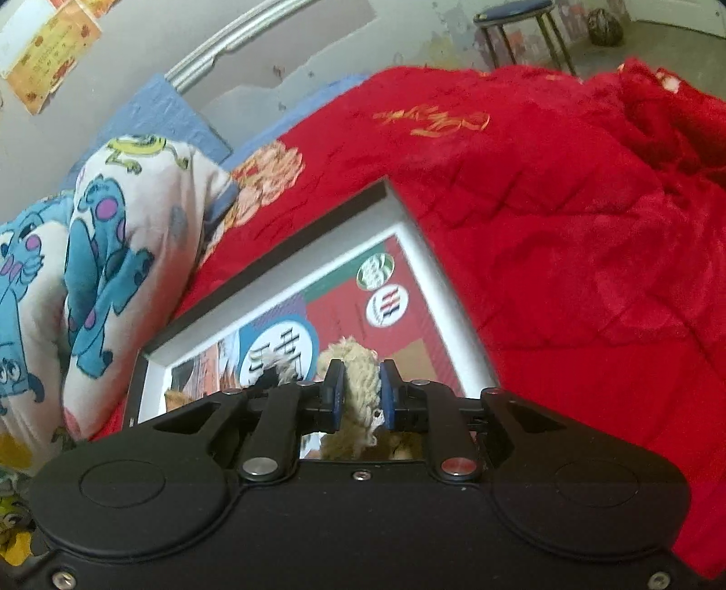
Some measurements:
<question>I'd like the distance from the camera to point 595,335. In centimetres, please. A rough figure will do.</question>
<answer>It's about 13 centimetres away.</answer>
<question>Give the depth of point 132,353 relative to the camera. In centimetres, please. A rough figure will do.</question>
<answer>Roughly 37 centimetres.</answer>
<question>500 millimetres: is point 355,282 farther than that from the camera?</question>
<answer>no</answer>
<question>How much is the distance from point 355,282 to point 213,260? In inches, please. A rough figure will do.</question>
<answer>roughly 11 inches</answer>
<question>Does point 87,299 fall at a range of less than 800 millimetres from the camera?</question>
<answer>yes</answer>
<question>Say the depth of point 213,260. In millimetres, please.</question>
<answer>It's 445 millimetres away.</answer>
